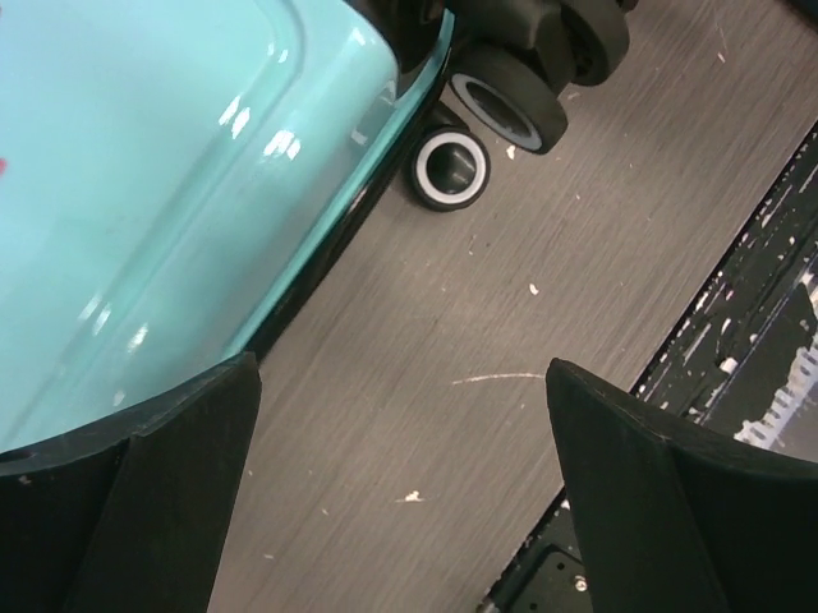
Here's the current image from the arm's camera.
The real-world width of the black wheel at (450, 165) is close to fifty-eight millimetres.
